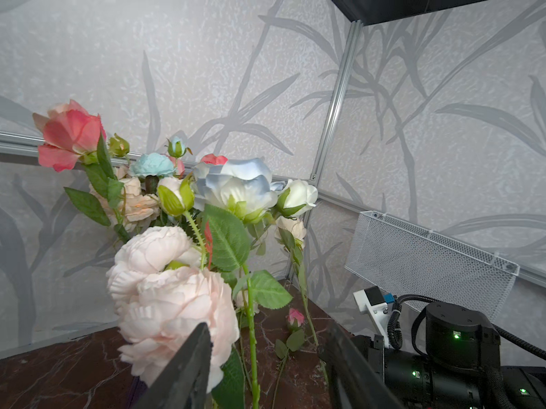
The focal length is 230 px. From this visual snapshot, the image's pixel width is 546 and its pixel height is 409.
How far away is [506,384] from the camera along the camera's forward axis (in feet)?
0.932

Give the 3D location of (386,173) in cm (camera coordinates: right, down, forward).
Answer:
(37.2, -9.6, 76.5)

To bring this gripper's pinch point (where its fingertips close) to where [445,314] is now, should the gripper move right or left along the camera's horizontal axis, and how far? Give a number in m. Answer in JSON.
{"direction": "right", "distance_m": 0.231}

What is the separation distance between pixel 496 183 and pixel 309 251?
605 millimetres

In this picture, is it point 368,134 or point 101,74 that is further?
point 368,134

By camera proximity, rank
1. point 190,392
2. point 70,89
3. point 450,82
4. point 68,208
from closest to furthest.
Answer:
point 190,392
point 70,89
point 68,208
point 450,82

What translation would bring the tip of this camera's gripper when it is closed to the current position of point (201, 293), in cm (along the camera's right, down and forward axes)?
(-4.1, 0.1, 4.5)

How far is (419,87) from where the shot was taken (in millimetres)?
700

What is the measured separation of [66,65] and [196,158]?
0.288 meters

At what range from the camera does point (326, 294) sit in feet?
3.005

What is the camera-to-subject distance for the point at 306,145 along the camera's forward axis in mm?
874

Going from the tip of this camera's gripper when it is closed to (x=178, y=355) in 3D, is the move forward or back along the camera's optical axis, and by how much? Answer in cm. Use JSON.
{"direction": "back", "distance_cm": 2.2}

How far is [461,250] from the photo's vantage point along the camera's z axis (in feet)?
1.958

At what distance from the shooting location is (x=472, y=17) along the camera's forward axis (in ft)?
2.025

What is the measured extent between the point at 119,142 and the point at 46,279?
1.170ft

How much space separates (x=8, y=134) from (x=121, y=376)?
45.6 centimetres

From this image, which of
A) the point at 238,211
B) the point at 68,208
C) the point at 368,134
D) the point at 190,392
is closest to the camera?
the point at 190,392

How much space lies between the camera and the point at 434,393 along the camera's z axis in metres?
0.300

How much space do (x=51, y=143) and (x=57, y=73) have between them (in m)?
0.234

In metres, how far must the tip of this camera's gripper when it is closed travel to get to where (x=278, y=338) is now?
0.632

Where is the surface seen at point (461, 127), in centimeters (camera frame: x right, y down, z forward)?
(50.6, -19.5, 62.9)

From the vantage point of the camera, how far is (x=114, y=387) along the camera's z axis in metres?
0.429

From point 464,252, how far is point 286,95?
0.642 metres

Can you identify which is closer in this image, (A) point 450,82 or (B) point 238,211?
(B) point 238,211

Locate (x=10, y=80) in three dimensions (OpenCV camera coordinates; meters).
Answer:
(-0.426, -0.188, 0.359)

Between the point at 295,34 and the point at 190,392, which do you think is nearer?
the point at 190,392

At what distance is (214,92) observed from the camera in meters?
0.585
